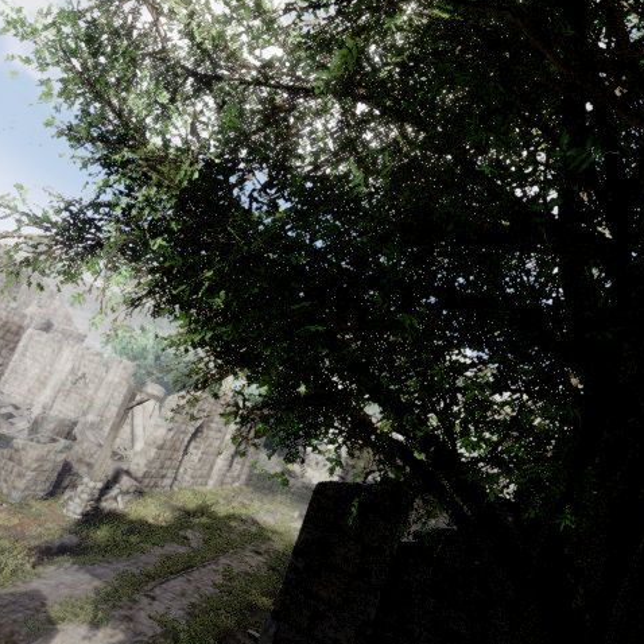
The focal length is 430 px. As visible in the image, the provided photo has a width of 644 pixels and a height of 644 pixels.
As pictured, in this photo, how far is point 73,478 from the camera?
51.8ft

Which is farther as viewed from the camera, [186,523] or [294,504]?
[294,504]

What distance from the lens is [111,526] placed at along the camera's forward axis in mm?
13154

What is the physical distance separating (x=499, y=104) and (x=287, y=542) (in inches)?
776

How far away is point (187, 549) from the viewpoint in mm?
14706

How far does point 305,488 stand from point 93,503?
33507 millimetres

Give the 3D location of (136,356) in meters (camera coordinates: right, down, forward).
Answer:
(-21.61, 4.05, 48.29)

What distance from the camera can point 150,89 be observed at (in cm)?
408

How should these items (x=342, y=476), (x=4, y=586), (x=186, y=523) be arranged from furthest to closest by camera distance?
(x=342, y=476) → (x=186, y=523) → (x=4, y=586)

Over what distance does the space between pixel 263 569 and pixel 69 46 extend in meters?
16.6

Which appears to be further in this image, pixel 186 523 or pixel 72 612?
pixel 186 523

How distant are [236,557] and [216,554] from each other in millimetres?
853

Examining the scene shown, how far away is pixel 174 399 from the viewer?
2162cm

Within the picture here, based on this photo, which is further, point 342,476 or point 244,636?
point 342,476

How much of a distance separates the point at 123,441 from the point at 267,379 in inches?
1226

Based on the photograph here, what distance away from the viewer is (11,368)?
1288 inches

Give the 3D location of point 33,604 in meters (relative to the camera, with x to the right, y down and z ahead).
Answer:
(-6.01, 5.85, 8.39)

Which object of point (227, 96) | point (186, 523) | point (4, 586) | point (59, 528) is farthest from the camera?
point (186, 523)

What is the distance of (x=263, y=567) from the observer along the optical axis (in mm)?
14942

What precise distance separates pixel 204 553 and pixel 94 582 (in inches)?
209

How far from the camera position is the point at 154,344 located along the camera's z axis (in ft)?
165

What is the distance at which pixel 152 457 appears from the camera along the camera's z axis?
2030cm

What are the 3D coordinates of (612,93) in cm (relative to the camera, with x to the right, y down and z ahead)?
(93, -74, 149)
